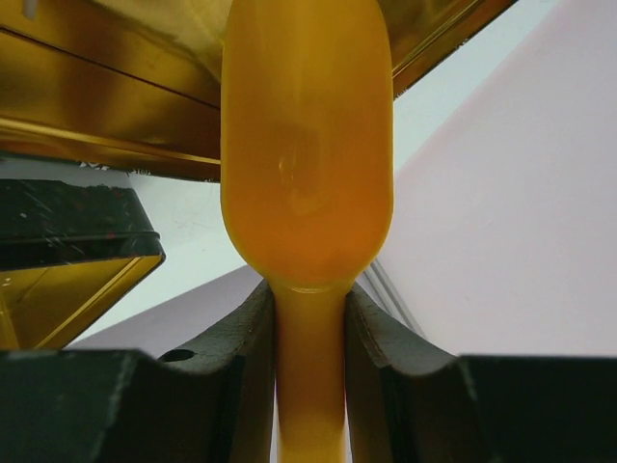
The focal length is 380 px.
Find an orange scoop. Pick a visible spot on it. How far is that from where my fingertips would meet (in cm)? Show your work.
Where the fingertips would meet: at (306, 272), depth ≈ 14.9 cm
Orange scoop: at (307, 145), depth ≈ 10.6 cm
Ahead = object depth - fingertip depth = 10.6 - 14.9 = -4.3 cm
Right of the fingertips ≈ 0.0 cm
Down from the fingertips ≈ -4.1 cm
Distance = √(ahead² + right² + down²) = √((-4.3)² + 0.0² + (-4.1)²) = 5.9 cm
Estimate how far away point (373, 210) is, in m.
0.114
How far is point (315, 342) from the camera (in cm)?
11.4
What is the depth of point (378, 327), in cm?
8.7
